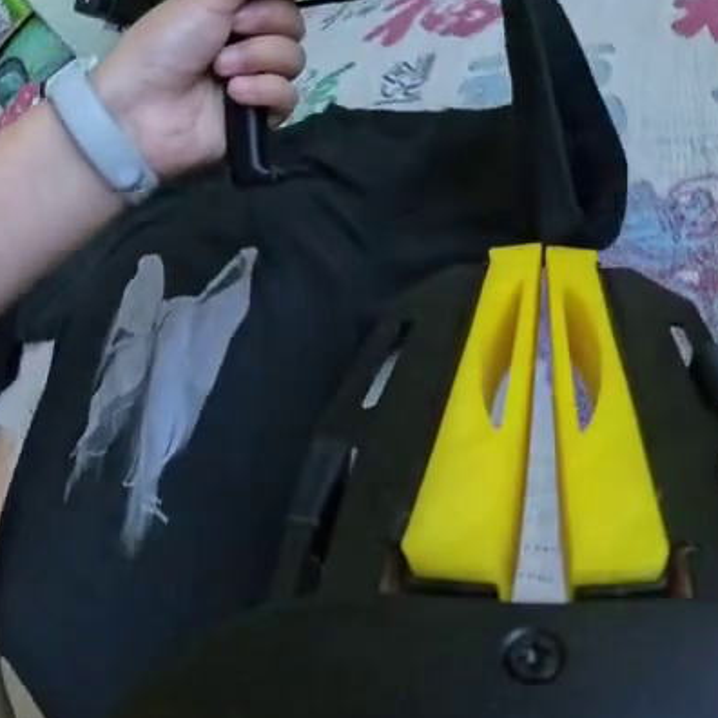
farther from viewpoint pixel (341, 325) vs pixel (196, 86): Pixel (341, 325)
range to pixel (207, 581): 305 millimetres
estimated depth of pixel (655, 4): 289 millimetres
